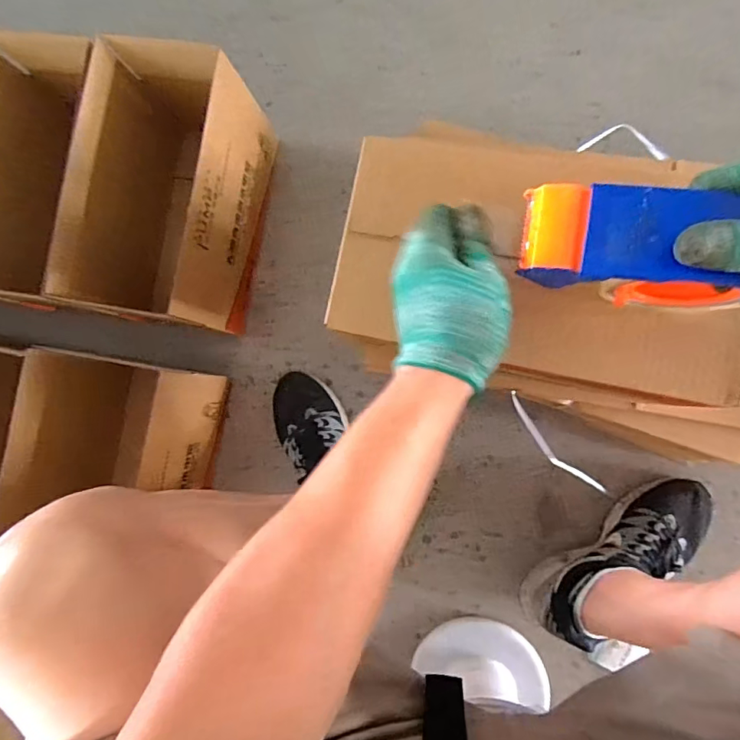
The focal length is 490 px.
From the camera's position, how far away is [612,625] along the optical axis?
55.5 centimetres

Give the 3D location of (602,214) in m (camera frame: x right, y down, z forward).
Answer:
(0.145, -0.097, 0.305)

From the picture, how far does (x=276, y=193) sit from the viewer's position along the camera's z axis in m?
0.803

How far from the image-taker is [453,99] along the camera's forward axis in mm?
777

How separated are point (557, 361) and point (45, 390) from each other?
24.60 inches

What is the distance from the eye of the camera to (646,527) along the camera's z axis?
0.628 m

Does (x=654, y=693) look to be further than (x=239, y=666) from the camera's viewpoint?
Yes

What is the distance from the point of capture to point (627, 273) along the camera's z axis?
302 millimetres

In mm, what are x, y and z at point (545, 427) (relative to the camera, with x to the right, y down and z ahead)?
(251, 83, 698)

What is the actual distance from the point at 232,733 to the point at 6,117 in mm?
878

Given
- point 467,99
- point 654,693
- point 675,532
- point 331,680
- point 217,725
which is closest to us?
point 217,725

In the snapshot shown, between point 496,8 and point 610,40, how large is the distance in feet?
0.612

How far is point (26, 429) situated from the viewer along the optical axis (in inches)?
24.24

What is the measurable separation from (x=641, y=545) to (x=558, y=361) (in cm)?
35.7

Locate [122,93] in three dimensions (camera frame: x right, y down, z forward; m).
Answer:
(-0.344, -0.386, 0.678)

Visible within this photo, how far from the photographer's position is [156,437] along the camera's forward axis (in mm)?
601

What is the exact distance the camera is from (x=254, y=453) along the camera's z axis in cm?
80.6

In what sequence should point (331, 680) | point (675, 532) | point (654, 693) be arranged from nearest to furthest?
point (331, 680), point (654, 693), point (675, 532)

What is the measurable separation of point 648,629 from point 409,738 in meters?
0.320

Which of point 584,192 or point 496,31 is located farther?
point 496,31

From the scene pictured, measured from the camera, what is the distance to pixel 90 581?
28.5 cm

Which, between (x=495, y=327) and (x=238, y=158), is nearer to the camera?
(x=495, y=327)
